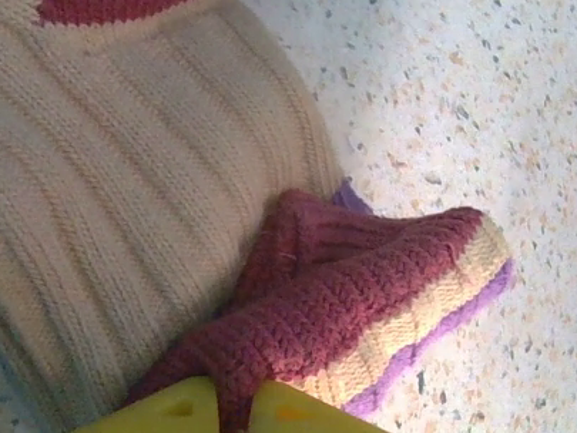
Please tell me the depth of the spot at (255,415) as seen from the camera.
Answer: Approx. 77 millimetres
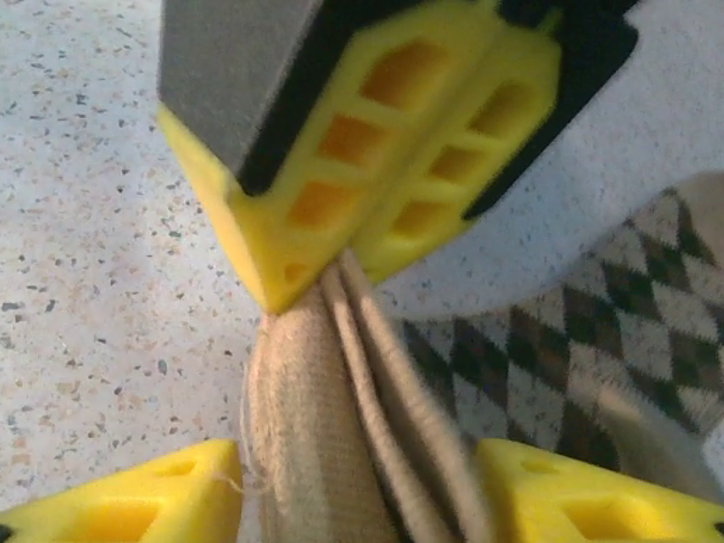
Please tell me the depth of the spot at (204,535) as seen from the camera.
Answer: Approx. 77 millimetres
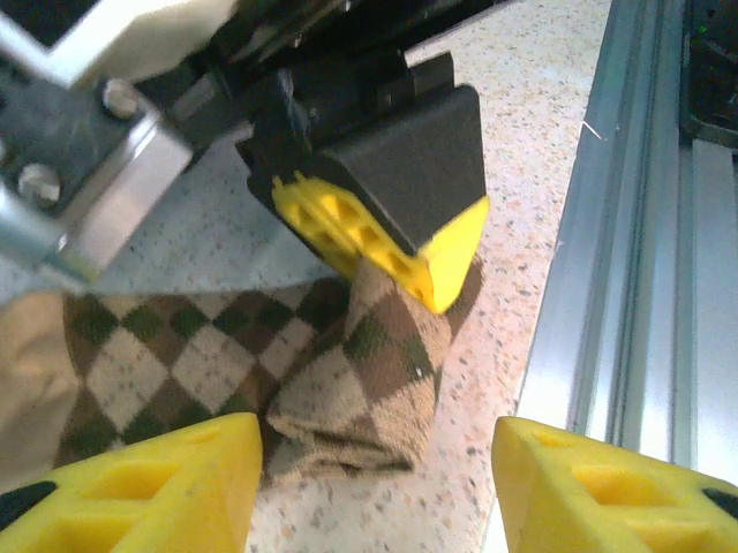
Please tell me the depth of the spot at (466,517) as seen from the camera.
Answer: Approx. 146 millimetres
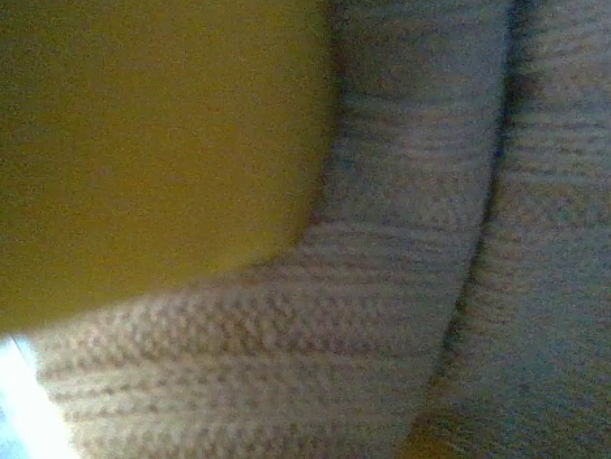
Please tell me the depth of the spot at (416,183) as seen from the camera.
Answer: Approx. 58 millimetres
